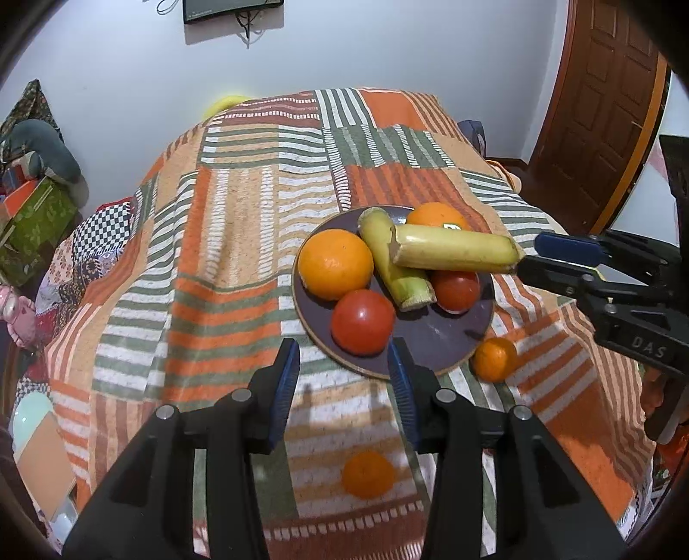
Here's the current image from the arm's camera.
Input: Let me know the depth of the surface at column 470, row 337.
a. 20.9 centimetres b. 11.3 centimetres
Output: a
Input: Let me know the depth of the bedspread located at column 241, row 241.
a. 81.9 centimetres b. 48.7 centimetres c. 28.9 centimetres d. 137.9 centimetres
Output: c
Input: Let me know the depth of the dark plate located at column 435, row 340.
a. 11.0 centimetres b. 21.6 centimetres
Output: b
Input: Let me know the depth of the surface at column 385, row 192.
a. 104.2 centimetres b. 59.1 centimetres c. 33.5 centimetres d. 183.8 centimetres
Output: c
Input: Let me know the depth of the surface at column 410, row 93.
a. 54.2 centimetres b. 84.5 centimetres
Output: a
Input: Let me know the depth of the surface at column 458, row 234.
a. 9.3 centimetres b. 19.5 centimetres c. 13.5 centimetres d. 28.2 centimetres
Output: b
